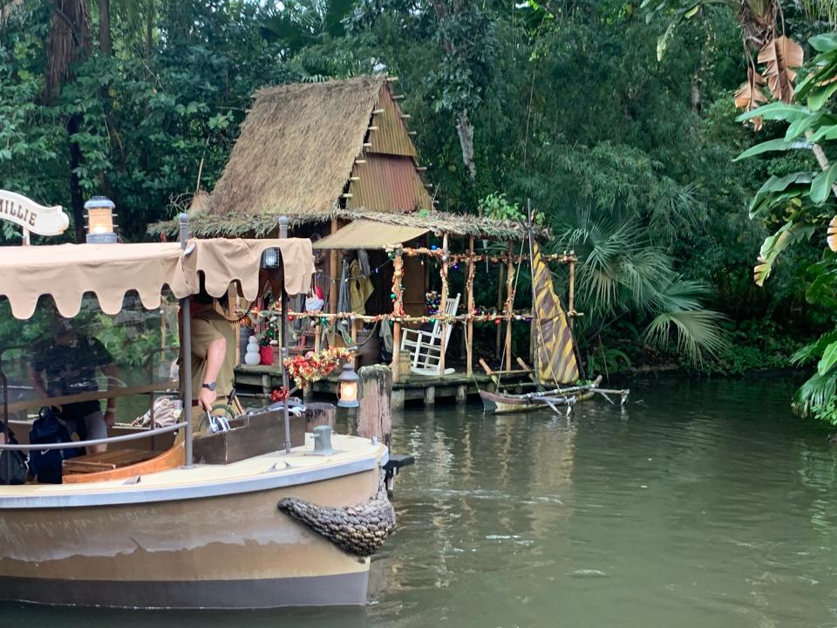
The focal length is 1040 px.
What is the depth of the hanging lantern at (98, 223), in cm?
834.4
